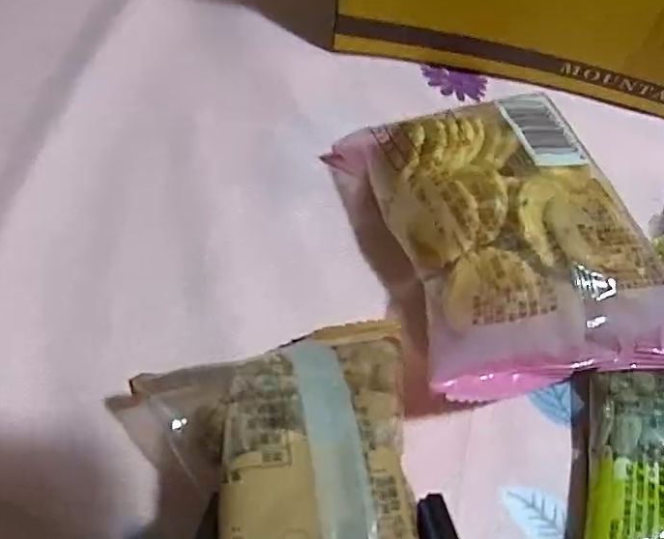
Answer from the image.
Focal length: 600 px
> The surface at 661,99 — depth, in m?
Roughly 0.218 m.
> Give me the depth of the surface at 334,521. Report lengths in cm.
About 9.7 cm from the camera.
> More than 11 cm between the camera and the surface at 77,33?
yes
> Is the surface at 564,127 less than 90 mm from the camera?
no
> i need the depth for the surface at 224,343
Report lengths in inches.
Depth: 6.2 in.
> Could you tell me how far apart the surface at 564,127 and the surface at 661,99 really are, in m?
The distance is about 0.083 m.
